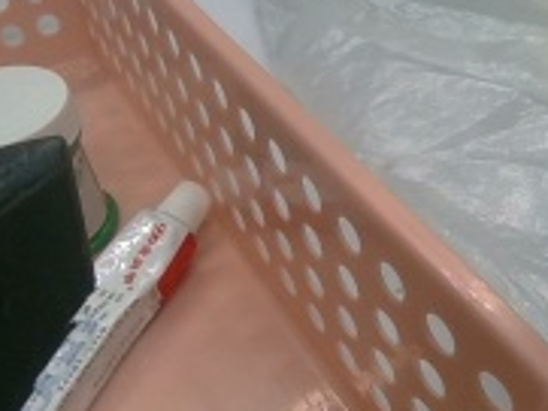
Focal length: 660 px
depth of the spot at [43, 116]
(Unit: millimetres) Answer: 199 mm.
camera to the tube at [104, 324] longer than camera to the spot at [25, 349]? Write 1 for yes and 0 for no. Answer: 1
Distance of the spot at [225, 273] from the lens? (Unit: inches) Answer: 8.7 in.
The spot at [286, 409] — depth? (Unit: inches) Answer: 7.3 in.
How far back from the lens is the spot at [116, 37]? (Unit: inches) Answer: 10.1 in.
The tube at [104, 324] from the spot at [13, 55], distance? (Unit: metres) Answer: 0.157 m.
